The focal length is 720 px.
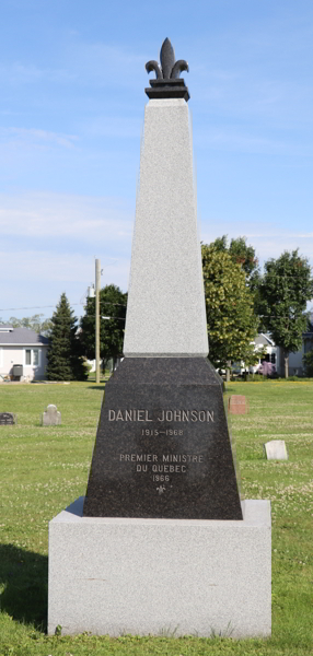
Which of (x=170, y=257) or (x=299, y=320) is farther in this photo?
(x=299, y=320)

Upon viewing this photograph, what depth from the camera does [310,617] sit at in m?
6.41

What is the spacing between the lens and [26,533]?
9.59 metres

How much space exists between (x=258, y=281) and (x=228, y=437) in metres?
71.9

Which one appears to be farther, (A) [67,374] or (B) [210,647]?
(A) [67,374]

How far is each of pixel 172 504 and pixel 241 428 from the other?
61.5 feet

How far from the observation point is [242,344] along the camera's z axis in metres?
46.8

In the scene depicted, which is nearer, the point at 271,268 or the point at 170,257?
the point at 170,257

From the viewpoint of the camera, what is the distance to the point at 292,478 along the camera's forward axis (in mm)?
13641

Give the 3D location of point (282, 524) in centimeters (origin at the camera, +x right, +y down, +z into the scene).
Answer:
(176, 274, 998)

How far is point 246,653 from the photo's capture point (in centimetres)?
541

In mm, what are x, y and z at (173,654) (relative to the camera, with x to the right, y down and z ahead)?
(127, 2451, 5367)

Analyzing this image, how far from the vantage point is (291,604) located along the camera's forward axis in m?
6.78

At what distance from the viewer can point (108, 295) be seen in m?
70.6

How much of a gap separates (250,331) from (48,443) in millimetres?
28868

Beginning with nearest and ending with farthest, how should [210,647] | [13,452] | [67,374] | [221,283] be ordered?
[210,647] < [13,452] < [221,283] < [67,374]

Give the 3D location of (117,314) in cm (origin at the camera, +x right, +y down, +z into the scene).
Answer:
(-381, -134, 7006)

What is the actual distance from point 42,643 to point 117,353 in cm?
6643

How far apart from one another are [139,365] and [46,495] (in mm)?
6464

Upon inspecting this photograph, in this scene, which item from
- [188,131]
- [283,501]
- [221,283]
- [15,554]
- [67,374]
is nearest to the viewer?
[188,131]

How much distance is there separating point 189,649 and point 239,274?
143 feet

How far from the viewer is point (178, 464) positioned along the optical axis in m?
6.11

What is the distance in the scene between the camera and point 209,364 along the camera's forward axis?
6.38 meters
